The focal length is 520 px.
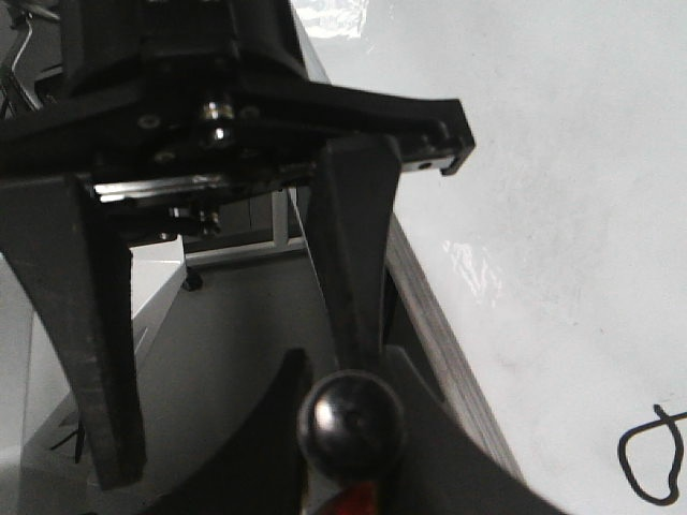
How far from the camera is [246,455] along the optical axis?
74 mm

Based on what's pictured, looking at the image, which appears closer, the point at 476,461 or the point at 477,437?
the point at 476,461

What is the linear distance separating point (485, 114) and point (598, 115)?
7.4cm

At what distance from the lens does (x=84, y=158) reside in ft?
0.43

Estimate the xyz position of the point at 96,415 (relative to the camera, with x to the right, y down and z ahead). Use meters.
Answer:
(-0.056, 0.037, 0.117)

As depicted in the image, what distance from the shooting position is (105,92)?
124mm

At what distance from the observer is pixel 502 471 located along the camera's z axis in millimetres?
73

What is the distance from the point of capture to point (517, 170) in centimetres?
33.1

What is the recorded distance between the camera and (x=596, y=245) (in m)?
0.28

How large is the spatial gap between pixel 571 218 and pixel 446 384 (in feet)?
0.39

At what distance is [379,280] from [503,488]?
0.07 m

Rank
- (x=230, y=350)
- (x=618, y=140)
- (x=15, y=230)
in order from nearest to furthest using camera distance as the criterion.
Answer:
(x=15, y=230) < (x=618, y=140) < (x=230, y=350)

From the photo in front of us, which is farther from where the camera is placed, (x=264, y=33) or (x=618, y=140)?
(x=618, y=140)

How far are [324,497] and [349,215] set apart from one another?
68mm

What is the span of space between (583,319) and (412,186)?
15.2 cm

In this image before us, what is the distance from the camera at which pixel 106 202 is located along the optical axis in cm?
14.0

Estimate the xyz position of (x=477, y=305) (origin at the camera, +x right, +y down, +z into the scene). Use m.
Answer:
(0.077, 0.035, 0.311)

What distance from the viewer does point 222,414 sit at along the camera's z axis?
1.12m

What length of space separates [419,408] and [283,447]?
0.03 metres

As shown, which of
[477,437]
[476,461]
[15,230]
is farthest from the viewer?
[477,437]

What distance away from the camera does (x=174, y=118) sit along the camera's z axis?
130 millimetres

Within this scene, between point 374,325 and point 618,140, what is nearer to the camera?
point 374,325

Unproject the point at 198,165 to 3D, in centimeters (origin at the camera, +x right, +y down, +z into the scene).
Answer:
(-4.1, -2.2, 14.3)
